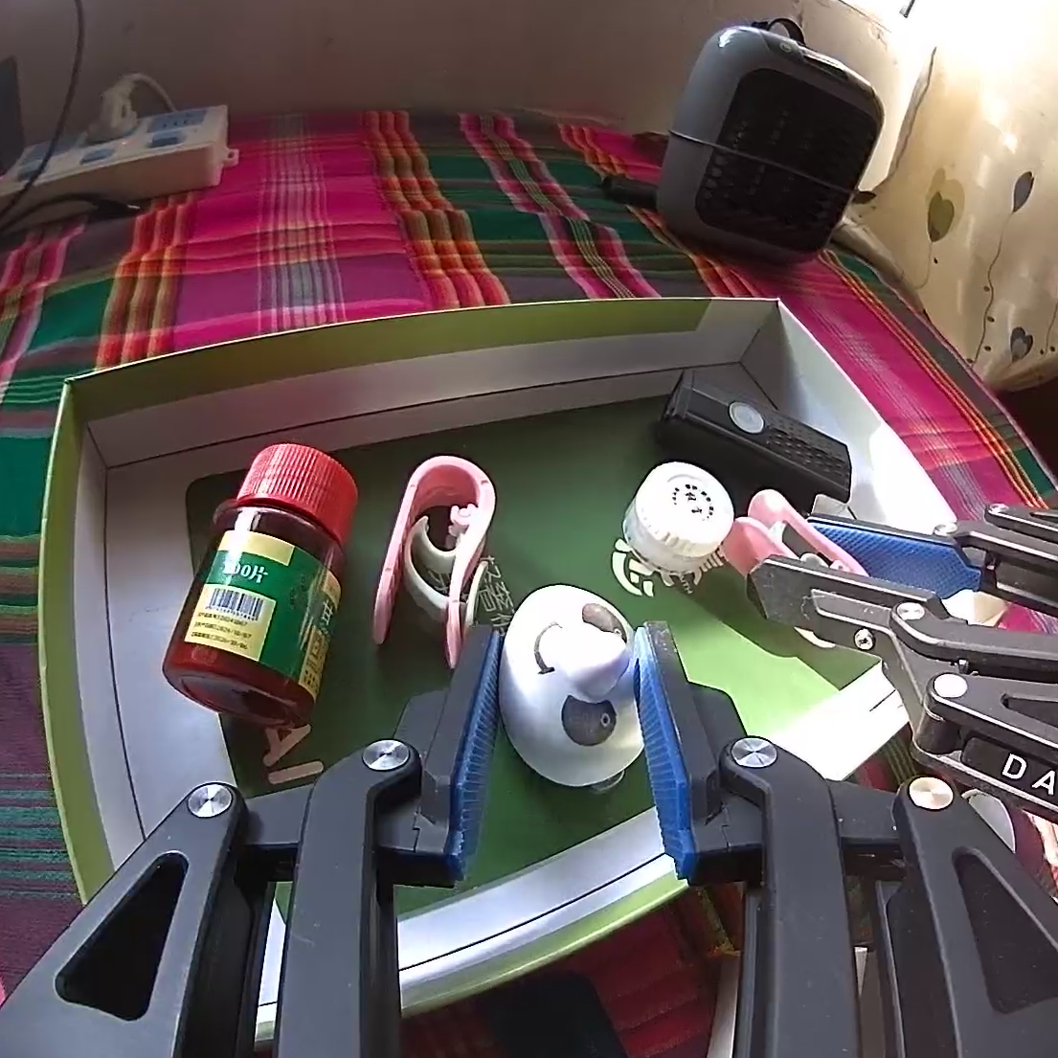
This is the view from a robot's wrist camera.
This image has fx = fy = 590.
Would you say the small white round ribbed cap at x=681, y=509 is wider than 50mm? no
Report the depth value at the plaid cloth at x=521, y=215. 262mm
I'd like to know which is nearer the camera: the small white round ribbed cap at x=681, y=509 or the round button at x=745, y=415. the small white round ribbed cap
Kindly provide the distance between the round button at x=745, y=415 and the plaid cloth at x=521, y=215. 157mm
